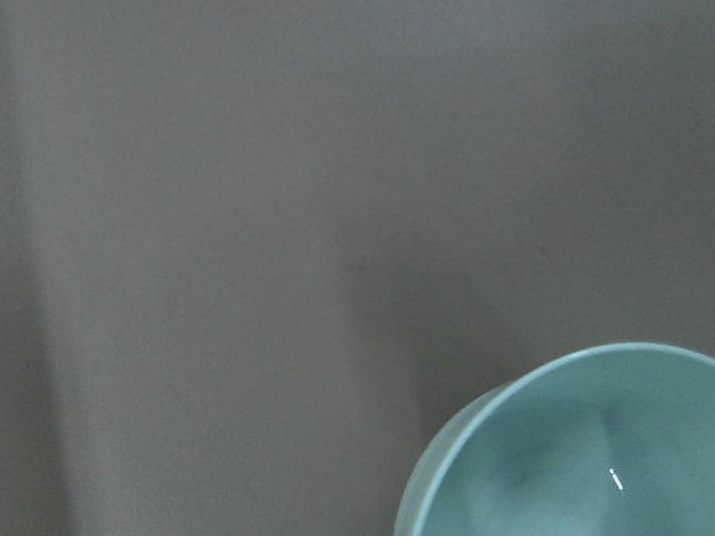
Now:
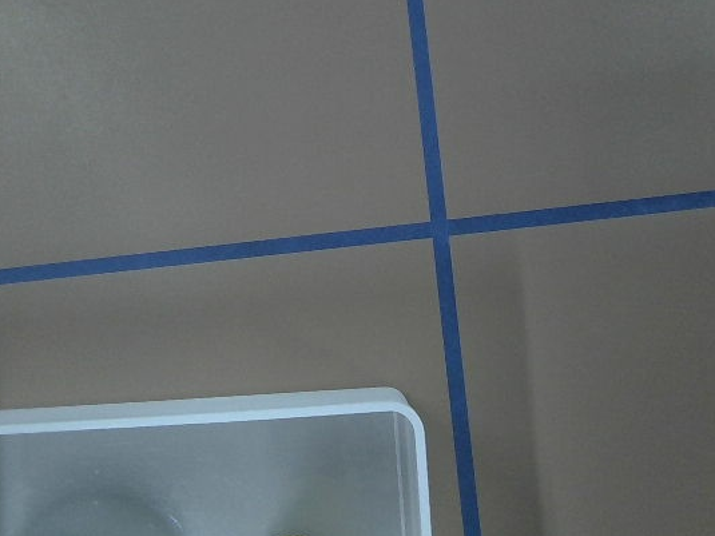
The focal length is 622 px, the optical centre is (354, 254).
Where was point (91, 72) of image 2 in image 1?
out of view
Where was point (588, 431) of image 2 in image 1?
[148, 242]
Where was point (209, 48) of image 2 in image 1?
out of view
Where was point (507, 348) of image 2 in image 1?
out of view
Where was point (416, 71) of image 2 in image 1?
out of view
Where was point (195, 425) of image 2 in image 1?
out of view
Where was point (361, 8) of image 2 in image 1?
out of view
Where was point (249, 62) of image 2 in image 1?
out of view
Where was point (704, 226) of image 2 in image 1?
out of view
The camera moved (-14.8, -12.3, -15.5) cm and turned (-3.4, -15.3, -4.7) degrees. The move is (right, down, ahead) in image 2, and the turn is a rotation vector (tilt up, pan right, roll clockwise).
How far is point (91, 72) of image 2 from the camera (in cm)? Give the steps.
Same point in image 1: out of view, so can't triangulate
Estimated depth ≈ 40.5 cm
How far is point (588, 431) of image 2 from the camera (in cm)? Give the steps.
Same point in image 1: (148, 242)
Lens distortion: small
Corrected for the turn = (148, 242) rotated by (3.4, 15.3, 4.7) degrees = (324, 197)
Parallax in x = 324 - 588 = -264 px
Pixels from centre = 324 - 354 = -30 px
Depth = (focal length × move right - pixels from centre × move ahead) / parallax = (622 × (-14.8) - (-30) × (-15.5)) / (-264) = (-9205.6 - 465) / (-264) = -9670.6 / (-264) = 36.6 cm
